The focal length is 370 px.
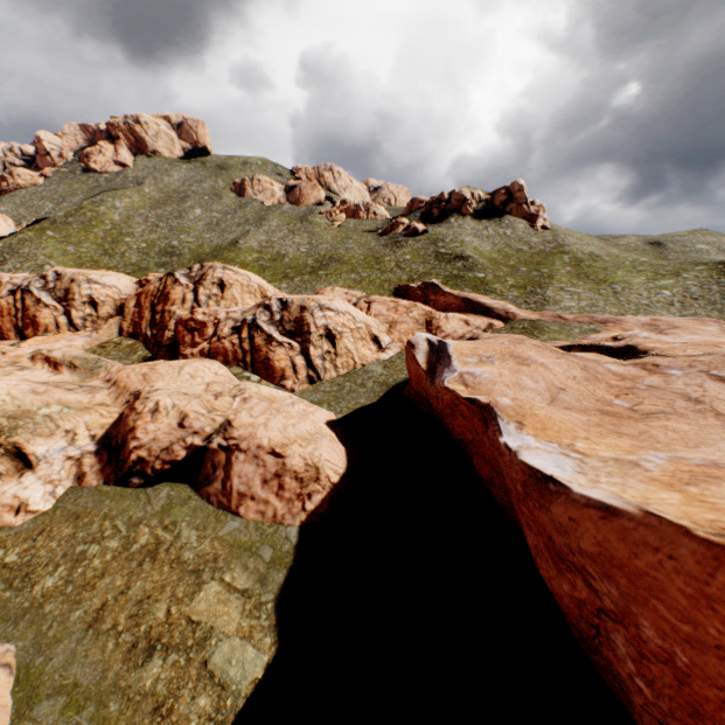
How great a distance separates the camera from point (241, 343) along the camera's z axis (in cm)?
3138

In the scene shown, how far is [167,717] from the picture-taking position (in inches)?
457

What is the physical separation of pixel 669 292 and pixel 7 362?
65193 millimetres

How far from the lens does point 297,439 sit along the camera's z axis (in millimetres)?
20736

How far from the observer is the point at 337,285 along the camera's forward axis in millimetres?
52135

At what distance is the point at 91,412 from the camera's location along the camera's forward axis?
77.8 feet

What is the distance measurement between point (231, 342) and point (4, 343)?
93.3 ft

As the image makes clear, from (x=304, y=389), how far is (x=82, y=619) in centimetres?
1851

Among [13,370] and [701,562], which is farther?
[13,370]

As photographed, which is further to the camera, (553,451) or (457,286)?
(457,286)

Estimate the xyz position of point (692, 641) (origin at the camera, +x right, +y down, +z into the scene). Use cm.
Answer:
(622, 525, 700)

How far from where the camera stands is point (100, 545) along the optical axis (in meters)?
17.4

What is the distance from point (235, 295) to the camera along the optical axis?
41.0 meters

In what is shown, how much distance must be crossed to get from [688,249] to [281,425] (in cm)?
8138

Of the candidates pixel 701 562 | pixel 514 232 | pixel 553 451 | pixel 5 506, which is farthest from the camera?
pixel 514 232

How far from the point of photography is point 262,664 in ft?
41.7

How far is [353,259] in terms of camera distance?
207 ft

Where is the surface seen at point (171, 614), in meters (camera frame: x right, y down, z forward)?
(-7.50, 9.88, 14.51)

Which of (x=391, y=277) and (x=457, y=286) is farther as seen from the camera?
(x=391, y=277)

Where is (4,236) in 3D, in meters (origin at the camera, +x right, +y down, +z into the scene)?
(-63.79, -22.46, 66.46)

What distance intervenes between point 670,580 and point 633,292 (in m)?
45.0

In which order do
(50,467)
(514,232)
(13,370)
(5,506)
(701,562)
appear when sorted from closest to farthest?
(701,562)
(5,506)
(50,467)
(13,370)
(514,232)

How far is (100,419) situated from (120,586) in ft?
37.8
